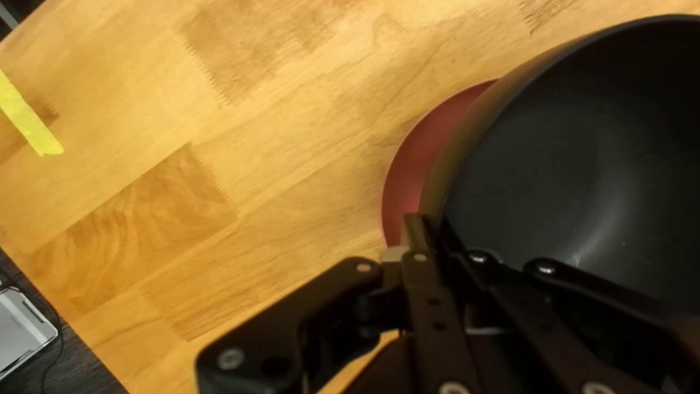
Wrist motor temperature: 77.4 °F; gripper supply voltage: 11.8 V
[request] Between the spot at 404,175 and the black bowl at 557,164, what's the distance?
[reply] 11.7 cm.
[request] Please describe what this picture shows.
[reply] The picture shows a robotic gripper at the rim of a large vessel with a dark interior, which rests over a flat red item on a wooden surface.
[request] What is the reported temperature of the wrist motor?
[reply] The wrist motor temperature is reported as 77.4 °F.
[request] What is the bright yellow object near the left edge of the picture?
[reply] It appears to be a strip of yellow tape.
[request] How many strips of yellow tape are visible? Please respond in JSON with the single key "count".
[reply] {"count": 1}
